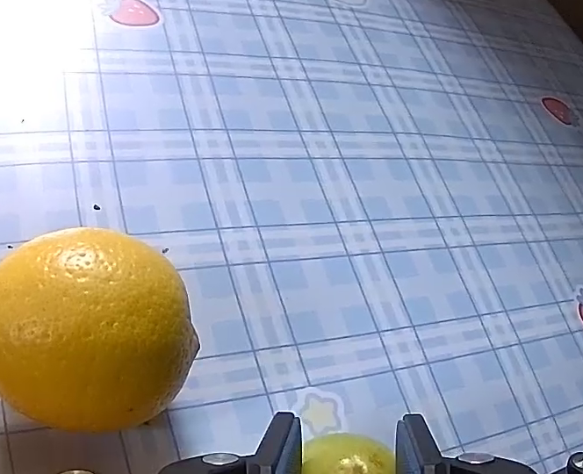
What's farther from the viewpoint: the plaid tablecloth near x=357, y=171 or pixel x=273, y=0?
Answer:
pixel x=273, y=0
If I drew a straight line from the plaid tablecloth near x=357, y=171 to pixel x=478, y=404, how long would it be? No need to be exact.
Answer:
about 11 cm
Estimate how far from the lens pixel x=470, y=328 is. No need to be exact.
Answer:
about 26 cm
